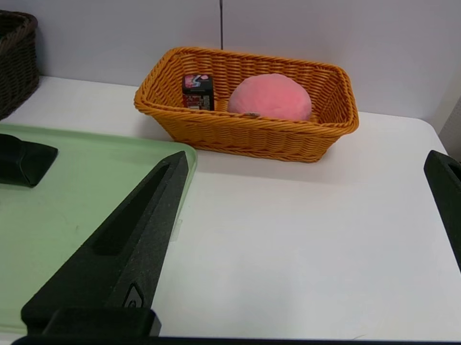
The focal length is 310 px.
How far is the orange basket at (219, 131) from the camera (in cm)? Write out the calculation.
Physical size ~ 28.9 cm
Edge pixels: (137, 91), (358, 118)
Size in pixels = sqrt((358 - 137)**2 + (118 - 91)**2) = 223 px
Depth = focal length * physical size / size in pixels = 310 * 28.9 / 223 = 40.2 cm
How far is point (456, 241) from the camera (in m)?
0.104
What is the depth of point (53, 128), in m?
0.469
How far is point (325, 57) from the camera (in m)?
0.523
